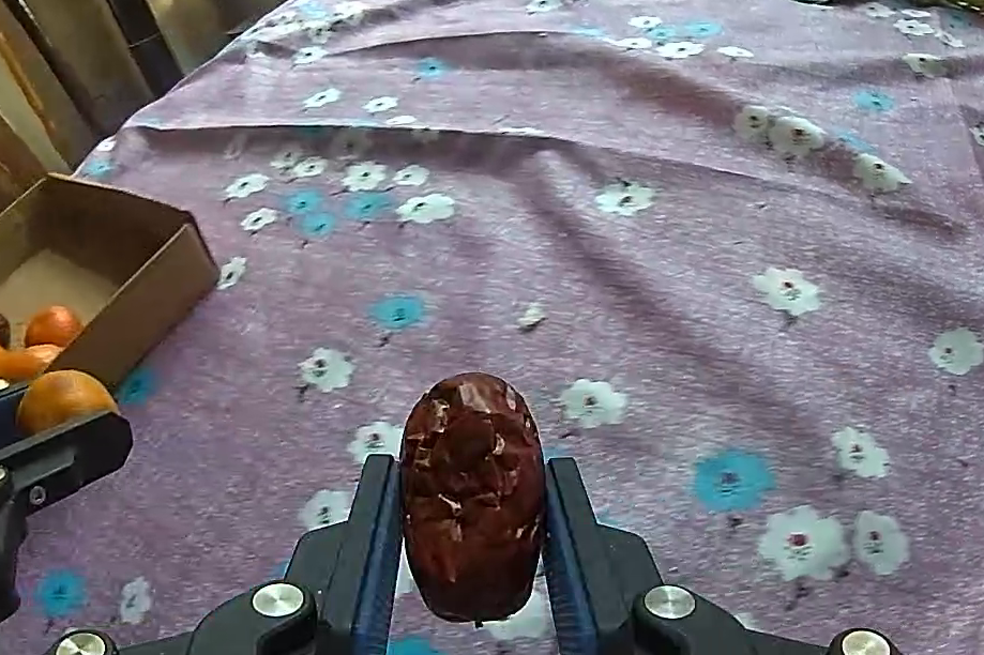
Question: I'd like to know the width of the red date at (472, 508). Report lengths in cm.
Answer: 2.4cm.

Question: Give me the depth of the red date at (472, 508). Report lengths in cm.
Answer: 10.2cm.

